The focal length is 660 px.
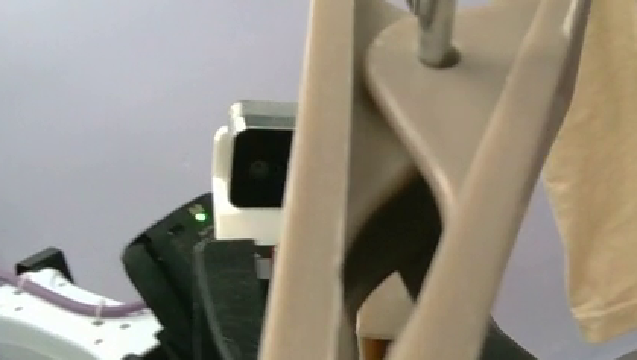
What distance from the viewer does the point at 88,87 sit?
77.3 centimetres

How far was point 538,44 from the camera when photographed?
8.5cm

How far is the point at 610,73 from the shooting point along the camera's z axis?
282mm

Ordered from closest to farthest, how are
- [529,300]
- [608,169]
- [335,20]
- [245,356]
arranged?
[335,20] → [245,356] → [608,169] → [529,300]

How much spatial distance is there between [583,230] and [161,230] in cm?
20.9

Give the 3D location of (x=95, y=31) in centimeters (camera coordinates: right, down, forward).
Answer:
(-23.5, -15.9, 76.2)

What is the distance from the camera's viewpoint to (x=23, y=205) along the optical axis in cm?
80.4

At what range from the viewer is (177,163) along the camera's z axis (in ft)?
2.556

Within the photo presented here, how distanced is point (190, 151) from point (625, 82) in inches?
22.32

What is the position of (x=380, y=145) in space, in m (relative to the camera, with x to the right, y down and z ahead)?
(0.008, -0.004, 0.084)

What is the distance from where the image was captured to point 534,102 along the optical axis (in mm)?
79

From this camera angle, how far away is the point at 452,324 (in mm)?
62

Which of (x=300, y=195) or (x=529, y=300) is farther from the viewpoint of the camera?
(x=529, y=300)

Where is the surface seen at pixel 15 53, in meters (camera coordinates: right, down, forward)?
(-0.320, -0.135, 0.775)

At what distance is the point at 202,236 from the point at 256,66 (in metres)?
0.440

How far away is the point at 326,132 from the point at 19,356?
50.1 cm

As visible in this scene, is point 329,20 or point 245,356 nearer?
point 329,20

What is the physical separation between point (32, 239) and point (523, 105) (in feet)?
2.680

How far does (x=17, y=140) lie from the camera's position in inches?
31.19

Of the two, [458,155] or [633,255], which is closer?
[458,155]

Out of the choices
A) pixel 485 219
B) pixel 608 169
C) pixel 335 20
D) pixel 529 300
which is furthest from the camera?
pixel 529 300

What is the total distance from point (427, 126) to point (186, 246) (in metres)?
0.269

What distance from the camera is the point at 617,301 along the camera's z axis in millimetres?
312
